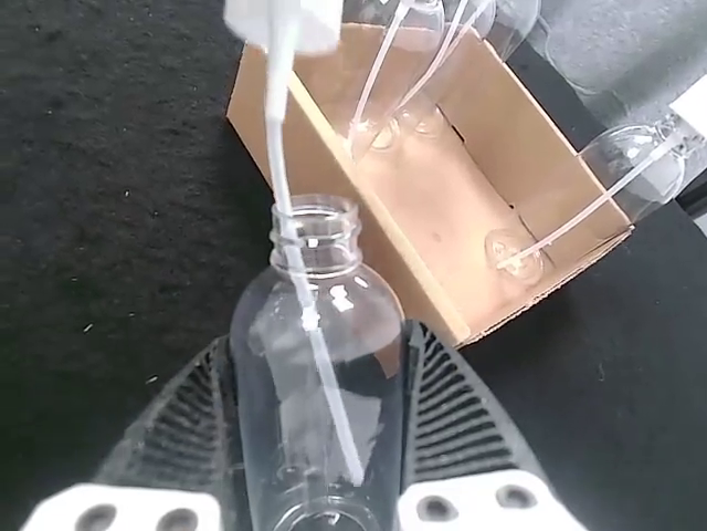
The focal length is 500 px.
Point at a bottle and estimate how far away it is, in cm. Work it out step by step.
Pixel: (303, 487)
Edge pixels: (235, 363), (400, 363)
Size in the image = 400 - 235 = 165 px
Actual size ≈ 4.1 cm
Distance from the camera = focal length × actual size / size in the image = 500 × 4.1 / 165 = 12.4 cm
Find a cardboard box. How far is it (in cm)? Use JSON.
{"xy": [431, 196], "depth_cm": 27.5}
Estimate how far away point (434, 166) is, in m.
0.288
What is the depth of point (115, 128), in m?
0.209
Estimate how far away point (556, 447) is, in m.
0.230
